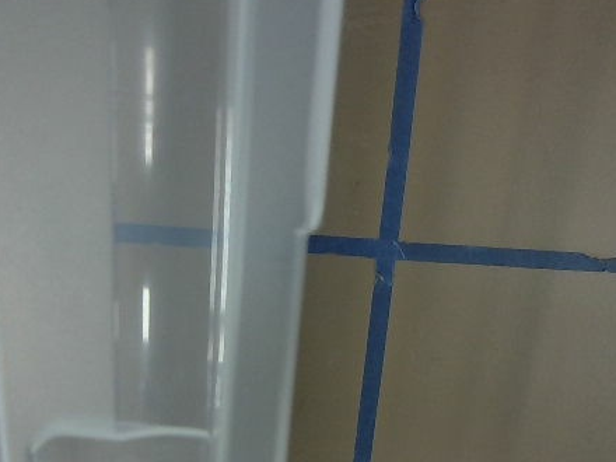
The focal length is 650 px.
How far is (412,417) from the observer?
35.7 cm

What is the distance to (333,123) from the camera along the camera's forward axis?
0.306 metres

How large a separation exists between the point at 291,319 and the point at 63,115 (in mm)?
144

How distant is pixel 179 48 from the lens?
11.64 inches

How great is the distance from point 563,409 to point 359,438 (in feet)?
0.386

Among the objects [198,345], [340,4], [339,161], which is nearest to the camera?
[340,4]

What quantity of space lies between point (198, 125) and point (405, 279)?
0.126 metres

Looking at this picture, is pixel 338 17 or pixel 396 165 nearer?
pixel 338 17

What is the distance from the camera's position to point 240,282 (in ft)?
1.083

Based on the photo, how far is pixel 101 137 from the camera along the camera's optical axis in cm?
30.8

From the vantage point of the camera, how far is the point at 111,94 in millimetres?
302

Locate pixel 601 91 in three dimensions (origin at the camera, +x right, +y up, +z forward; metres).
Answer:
(0.138, 0.066, 0.302)

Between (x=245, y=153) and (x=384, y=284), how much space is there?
3.76 inches

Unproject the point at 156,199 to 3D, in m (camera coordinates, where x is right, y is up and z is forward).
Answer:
(-0.072, 0.015, 0.317)

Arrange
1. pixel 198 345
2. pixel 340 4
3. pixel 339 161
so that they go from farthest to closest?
pixel 198 345
pixel 339 161
pixel 340 4

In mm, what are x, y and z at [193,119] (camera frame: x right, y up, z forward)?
(-52, 50, 305)

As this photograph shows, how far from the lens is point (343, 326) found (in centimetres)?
33.9

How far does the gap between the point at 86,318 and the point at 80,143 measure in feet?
0.291

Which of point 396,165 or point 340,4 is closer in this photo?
point 340,4

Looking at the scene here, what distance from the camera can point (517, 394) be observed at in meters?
0.352

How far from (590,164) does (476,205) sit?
0.192 ft

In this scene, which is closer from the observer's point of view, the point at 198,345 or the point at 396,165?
the point at 396,165

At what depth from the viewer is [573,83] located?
0.986 feet
